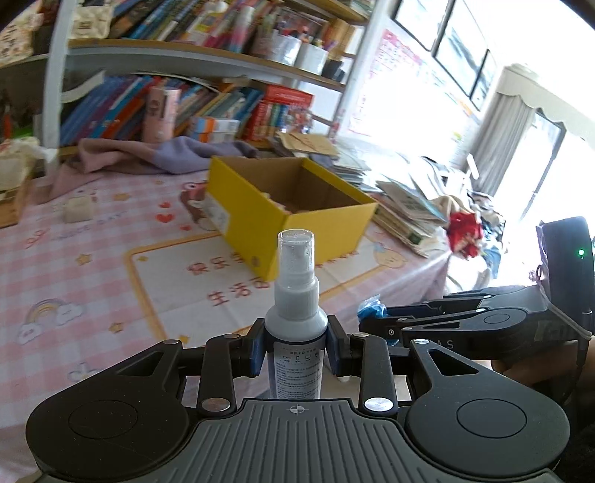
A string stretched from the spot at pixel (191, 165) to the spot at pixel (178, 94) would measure 8.0 inches.
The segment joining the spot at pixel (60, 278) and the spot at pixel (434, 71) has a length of 91.4 inches.
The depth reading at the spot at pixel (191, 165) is 24.9 inches.
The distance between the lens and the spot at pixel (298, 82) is 41.7 inches.
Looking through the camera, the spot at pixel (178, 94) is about 22.9 inches away.
